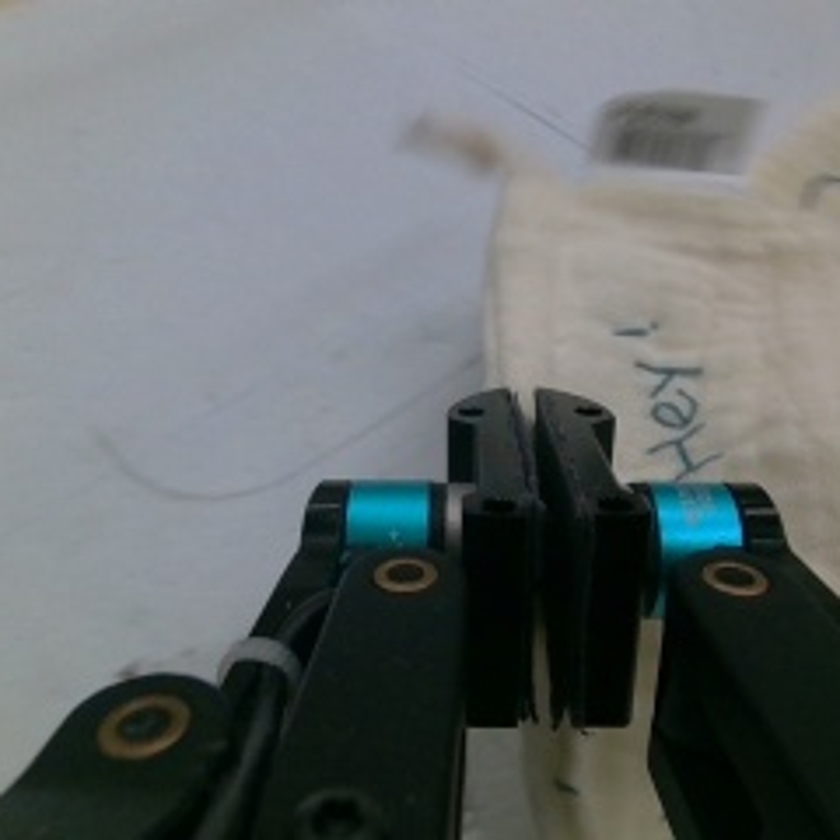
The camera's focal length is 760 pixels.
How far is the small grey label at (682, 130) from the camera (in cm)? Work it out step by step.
Real size ≈ 4.2 cm
Endpoints: (597, 125), (751, 135)
Size in the image = √((751 - 597)² + (135 - 125)²) = 154 px
Depth = focal length × real size / size in the image = 760 × 4.2 / 154 = 20.7 cm
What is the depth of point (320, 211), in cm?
19.4
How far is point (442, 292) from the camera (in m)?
0.176
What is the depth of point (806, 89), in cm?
22.4
